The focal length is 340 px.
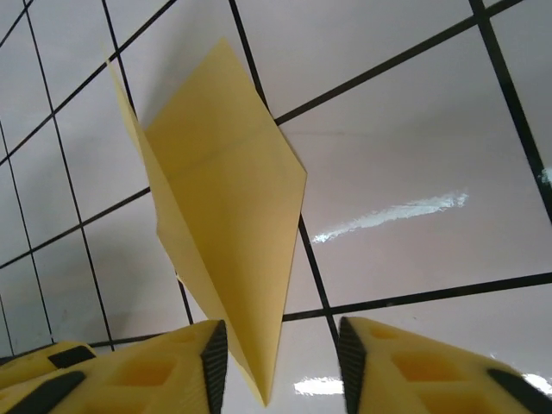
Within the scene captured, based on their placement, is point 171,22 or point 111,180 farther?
point 111,180

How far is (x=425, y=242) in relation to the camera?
0.145m

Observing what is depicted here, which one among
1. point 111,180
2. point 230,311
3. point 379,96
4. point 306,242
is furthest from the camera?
point 111,180

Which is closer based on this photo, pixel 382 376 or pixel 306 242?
pixel 382 376

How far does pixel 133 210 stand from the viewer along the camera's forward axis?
24.6 centimetres

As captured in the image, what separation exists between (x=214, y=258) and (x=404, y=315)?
11.2 centimetres

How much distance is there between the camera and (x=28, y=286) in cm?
34.7

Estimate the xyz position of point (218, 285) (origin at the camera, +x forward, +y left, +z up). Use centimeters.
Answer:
(20.9, 3.5, -4.6)

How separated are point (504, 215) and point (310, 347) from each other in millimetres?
110

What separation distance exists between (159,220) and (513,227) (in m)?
0.198

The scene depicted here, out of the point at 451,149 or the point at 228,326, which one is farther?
the point at 228,326

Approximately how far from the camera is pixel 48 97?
0.294 meters

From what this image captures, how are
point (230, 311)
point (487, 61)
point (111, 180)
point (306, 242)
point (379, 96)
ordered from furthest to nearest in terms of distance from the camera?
point (111, 180)
point (230, 311)
point (306, 242)
point (379, 96)
point (487, 61)

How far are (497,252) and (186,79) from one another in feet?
0.612

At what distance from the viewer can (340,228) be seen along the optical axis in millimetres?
164

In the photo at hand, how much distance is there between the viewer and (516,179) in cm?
12.6

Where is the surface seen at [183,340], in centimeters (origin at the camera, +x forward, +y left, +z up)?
(8.0, 2.2, -3.0)

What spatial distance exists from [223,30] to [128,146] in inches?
4.23

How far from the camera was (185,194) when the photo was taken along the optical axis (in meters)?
0.216

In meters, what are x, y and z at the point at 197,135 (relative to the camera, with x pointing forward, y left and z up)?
(0.207, 0.048, 0.046)

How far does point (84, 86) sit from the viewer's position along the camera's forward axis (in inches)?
10.47

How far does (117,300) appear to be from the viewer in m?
0.266

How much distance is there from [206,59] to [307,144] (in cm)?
8.4
